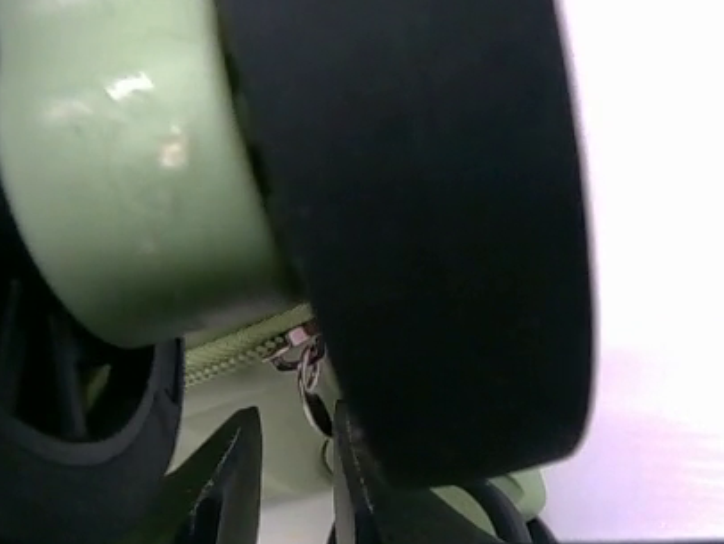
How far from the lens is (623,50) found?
308mm

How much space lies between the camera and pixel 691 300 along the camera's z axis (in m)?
0.239

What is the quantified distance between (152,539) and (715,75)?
285mm

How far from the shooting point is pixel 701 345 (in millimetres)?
229

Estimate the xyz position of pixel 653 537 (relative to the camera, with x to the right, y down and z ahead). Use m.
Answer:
(0.084, 0.077, 0.202)

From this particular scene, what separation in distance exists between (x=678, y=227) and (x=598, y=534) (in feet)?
0.372

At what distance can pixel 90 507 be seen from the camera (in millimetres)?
63

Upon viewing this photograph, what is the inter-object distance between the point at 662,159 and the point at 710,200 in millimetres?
25

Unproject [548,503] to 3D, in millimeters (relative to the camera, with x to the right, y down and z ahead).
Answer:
(58, 72, 216)

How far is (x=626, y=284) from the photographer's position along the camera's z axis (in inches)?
9.81

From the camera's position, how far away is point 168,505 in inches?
3.48

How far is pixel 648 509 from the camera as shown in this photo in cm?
20.7

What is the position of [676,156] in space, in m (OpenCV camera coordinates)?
(0.117, -0.043, 0.274)

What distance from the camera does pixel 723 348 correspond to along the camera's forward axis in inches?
8.90

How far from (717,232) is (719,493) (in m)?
0.092

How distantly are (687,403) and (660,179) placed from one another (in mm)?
90

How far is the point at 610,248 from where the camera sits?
0.258 meters
